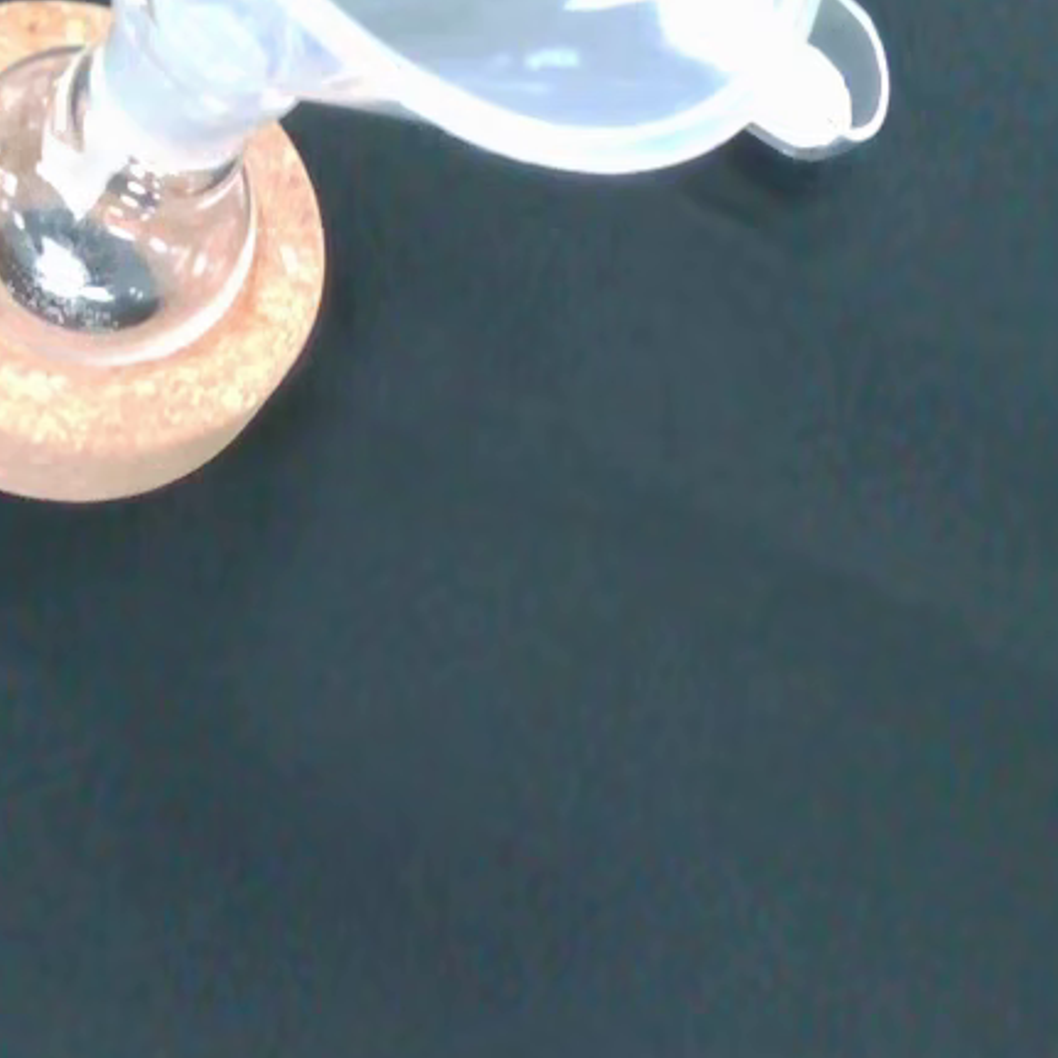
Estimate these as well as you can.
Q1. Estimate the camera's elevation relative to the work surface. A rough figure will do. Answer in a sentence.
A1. It's 259mm up.

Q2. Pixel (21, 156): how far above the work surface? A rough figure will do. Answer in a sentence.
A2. Its height is 41mm.

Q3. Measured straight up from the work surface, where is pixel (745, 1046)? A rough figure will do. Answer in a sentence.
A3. Its height is 0mm.

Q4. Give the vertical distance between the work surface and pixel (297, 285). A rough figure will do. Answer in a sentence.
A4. It's 31mm up.

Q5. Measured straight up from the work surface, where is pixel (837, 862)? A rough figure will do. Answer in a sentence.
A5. It's 0mm up.

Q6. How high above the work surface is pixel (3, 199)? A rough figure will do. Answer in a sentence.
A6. Its height is 37mm.

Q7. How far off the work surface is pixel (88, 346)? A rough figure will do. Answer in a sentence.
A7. Its height is 31mm.

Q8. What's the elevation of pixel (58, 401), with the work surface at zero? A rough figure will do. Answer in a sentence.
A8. Its height is 31mm.

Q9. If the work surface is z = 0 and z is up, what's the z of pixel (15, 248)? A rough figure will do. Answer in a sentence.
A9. Its height is 34mm.

